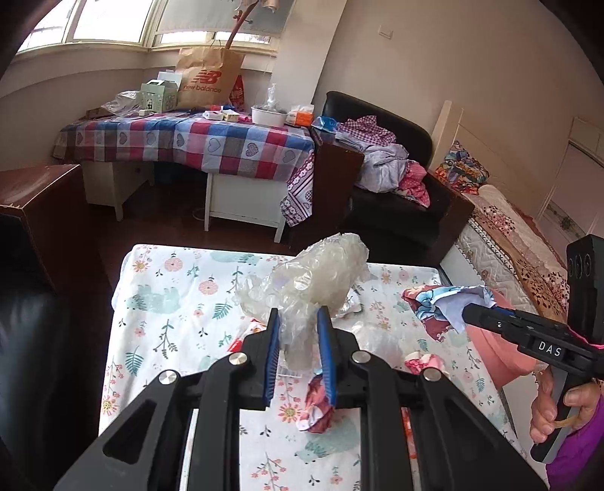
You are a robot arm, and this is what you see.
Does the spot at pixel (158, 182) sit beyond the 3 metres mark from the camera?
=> No.
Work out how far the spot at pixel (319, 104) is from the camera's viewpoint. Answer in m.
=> 1.267 metres.
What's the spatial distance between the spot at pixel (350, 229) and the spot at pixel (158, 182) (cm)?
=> 126.3 centimetres.
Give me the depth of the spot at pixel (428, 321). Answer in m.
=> 0.199 metres.
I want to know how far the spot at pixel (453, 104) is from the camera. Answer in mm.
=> 1127 millimetres.
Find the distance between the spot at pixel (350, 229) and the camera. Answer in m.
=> 1.015 metres.
